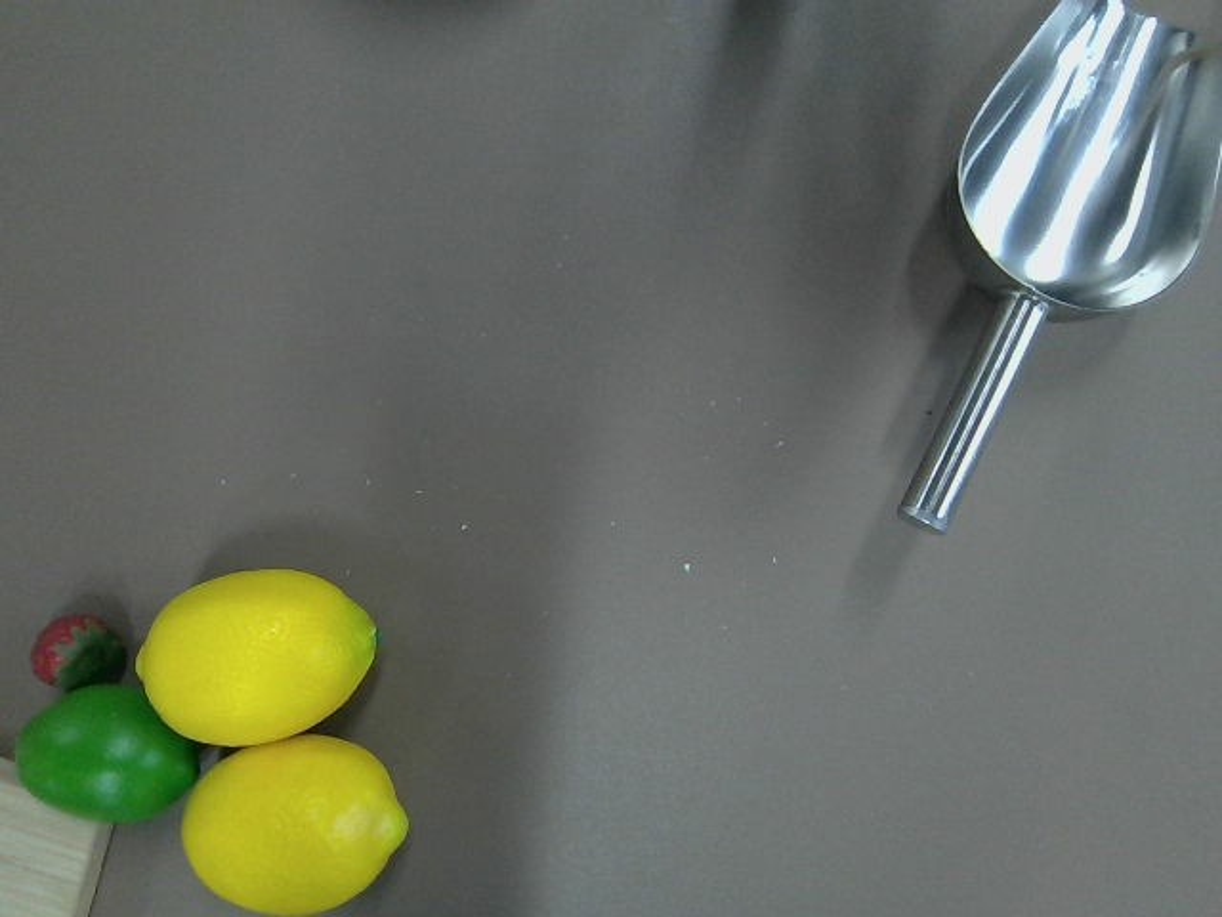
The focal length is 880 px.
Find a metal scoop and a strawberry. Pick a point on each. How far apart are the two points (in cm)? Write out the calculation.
Metal scoop: at (1089, 161), depth ≈ 34.7 cm
Strawberry: at (79, 650), depth ≈ 36.2 cm
Difference across the image ≈ 45.2 cm
Depth difference = 36.2 - 34.7 = 1.5 cm
Straight-line distance = √(difference across the image² + depth difference²) = √(45.2² + 1.5²) = 45.2 cm
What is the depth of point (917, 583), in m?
0.37
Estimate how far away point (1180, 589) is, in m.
0.37
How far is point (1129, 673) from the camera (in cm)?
36.9
